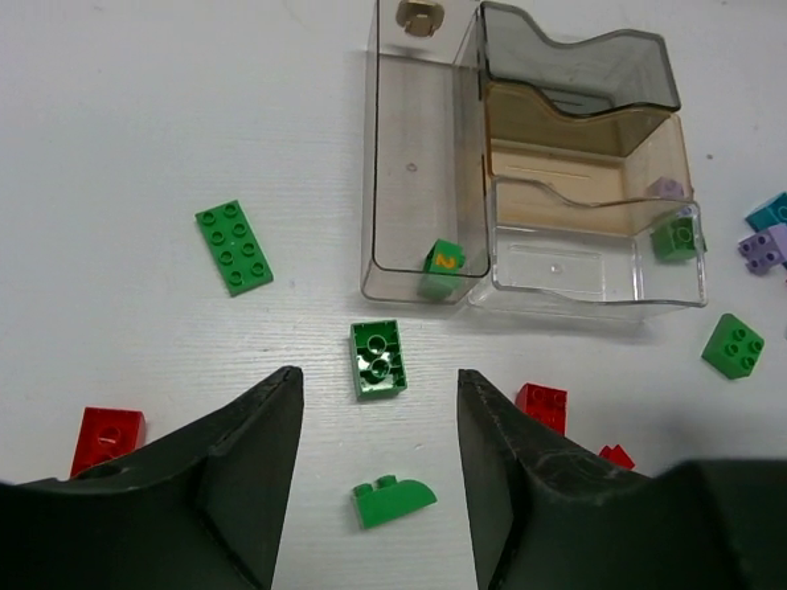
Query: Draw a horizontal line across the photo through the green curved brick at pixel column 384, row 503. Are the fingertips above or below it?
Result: Above.
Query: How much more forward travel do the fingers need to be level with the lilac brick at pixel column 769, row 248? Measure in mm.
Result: 248
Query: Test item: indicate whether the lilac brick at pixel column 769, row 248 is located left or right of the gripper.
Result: right
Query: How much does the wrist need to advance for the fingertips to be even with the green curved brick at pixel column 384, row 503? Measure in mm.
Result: 32
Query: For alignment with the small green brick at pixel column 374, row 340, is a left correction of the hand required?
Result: Yes.
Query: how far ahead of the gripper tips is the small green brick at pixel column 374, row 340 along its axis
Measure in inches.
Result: 5.3
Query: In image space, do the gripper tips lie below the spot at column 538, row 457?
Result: No.
